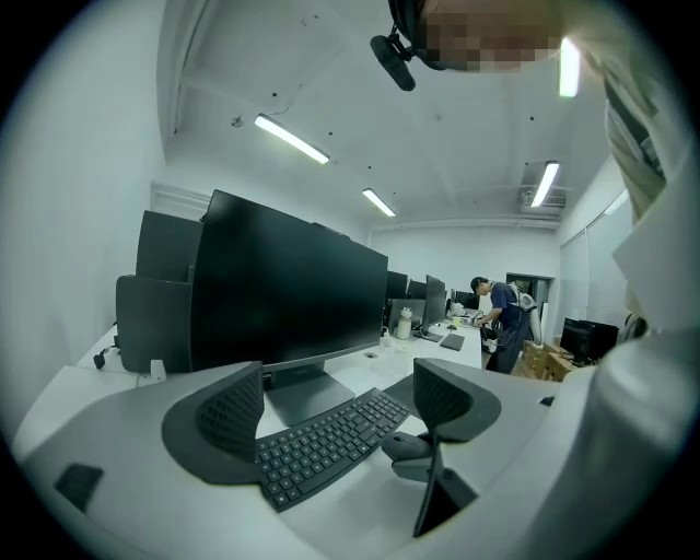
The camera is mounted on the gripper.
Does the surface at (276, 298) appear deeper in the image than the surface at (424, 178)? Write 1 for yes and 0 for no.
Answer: 0
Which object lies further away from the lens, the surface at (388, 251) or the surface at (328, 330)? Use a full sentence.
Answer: Given the surface at (388, 251) and the surface at (328, 330), the farther one from the lens is the surface at (388, 251).
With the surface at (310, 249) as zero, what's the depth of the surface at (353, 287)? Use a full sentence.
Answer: The difference in camera distance, the surface at (353, 287) minus the surface at (310, 249), is 10.6 cm.
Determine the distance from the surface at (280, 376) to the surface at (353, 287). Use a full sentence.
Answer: The direct distance between the surface at (280, 376) and the surface at (353, 287) works out to 31.5 cm.
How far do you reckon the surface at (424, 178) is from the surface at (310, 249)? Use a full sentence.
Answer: The real-world distance between the surface at (424, 178) and the surface at (310, 249) is approximately 382.9 cm.
